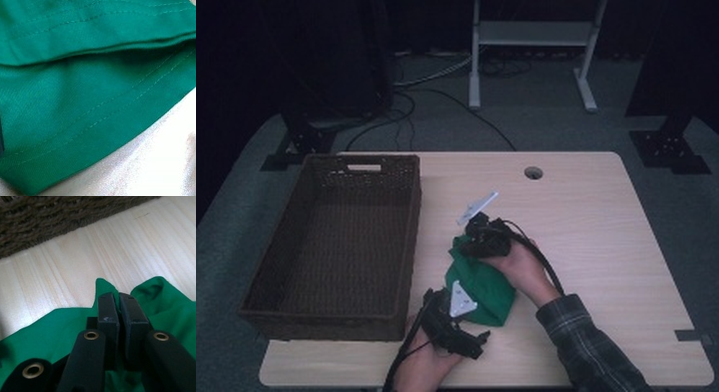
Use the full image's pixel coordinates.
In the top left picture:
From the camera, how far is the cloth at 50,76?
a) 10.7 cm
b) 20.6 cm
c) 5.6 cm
a) 10.7 cm
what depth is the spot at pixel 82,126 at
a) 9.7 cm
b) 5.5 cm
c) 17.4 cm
a) 9.7 cm
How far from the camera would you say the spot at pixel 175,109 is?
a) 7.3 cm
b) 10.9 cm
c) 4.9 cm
b) 10.9 cm
